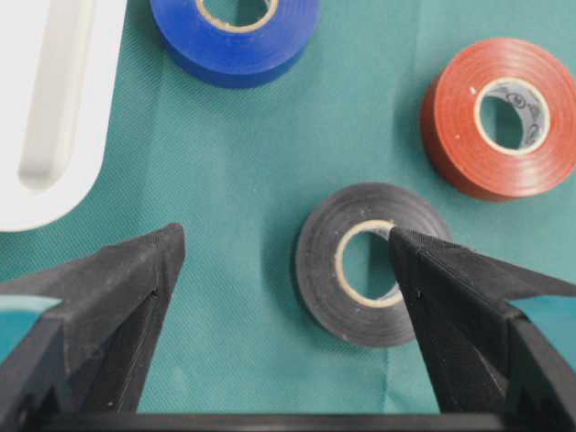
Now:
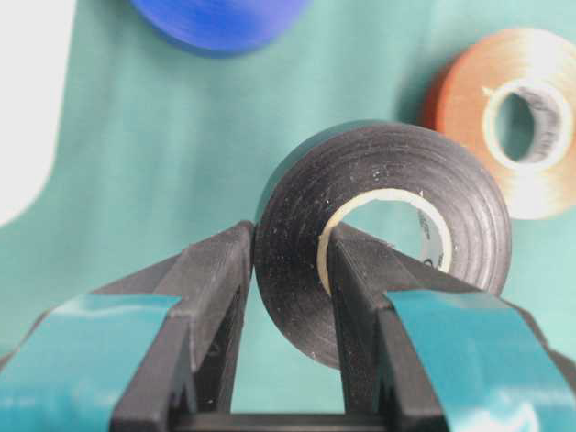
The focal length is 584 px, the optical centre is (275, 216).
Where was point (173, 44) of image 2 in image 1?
[201, 78]
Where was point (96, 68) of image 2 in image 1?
[137, 103]
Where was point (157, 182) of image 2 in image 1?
[195, 195]
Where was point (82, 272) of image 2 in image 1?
hidden
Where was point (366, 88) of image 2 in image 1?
[369, 103]
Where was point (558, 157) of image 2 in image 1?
[546, 141]
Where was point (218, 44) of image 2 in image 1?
[240, 70]
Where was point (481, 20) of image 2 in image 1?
[459, 40]
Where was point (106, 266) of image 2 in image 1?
hidden
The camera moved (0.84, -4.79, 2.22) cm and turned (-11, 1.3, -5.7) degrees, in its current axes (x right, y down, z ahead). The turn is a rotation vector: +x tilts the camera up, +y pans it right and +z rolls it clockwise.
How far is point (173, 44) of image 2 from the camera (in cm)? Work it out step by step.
In image 1: (201, 78)
Lens distortion: small
With the camera's turn undone = (201, 78) rotated by (11, -1.3, 5.7) degrees = (203, -56)
Parallax in y = -56 - 44 = -100 px
Pixels from centre = -56 - 216 = -272 px
Depth = (focal length × move down - pixels from centre × move ahead) / parallax = (584 × (-4.79) - (-272) × 2.22) / (-100) = (-2797.36 - (-603.84)) / (-100) = -2193.52 / (-100) = 21.9 cm
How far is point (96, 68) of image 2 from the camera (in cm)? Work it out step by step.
In image 1: (137, 103)
Lens distortion: small
With the camera's turn undone = (137, 103) rotated by (11, -1.3, 5.7) degrees = (133, -35)
Parallax in y = -35 - 68 = -103 px
Pixels from centre = -35 - 216 = -251 px
Depth = (focal length × move down - pixels from centre × move ahead) / parallax = (584 × (-4.79) - (-251) × 2.22) / (-103) = (-2797.36 - (-557.22)) / (-103) = -2240.14 / (-103) = 21.7 cm
